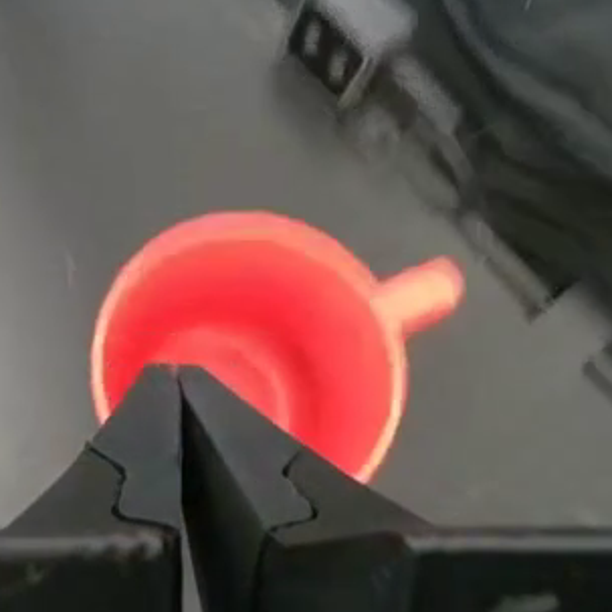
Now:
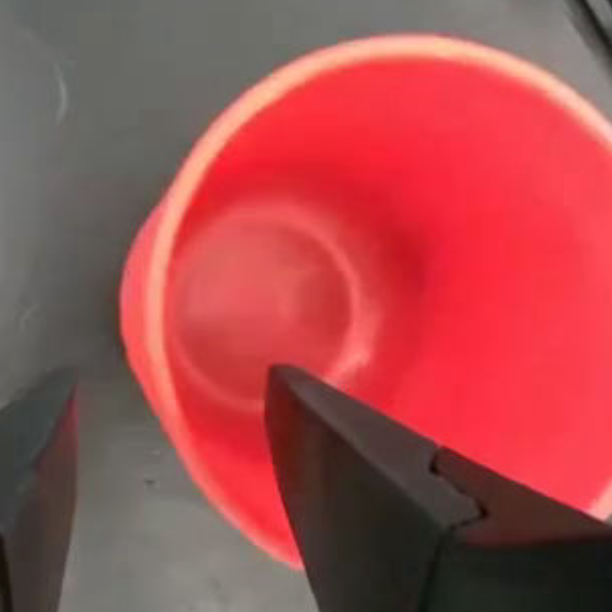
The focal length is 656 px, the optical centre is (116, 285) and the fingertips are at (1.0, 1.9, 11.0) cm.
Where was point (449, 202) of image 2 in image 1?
[301, 316]
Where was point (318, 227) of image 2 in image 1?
[234, 342]
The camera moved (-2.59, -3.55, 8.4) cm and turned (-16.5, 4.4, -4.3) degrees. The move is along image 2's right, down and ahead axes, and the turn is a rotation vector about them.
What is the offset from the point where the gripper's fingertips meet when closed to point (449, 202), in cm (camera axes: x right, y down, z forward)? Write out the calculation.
In image 1: (301, 316)
Lens distortion: small
Corrected for the turn = (301, 316) rotated by (16.5, -4.4, 4.3) degrees = (256, 137)
Parallax in x = 256 - 449 = -193 px
Pixels from centre = 256 - 116 = 140 px
Depth = (focal length * move right - pixels from centre * move ahead) / parallax = (656 * (-2.59) - 140 * 8.4) / (-193) = (-1699.04 - 1176) / (-193) = -2875.04 / (-193) = 14.9 cm
Right of the camera = (x - centre x) * depth / focal length = (449 - 116) * 14.9 / 656 = 7.6 cm
Down from the camera = (y - centre y) * depth / focal length = (202 - 285) * 14.9 / 656 = -1.9 cm
From the fingertips = (right, down, depth) - fingertips = (7.6, -1.9, 14.9) - (1.0, 1.9, 11.0) = (6.6, -3.8, 3.9) cm
Between the fingers? no
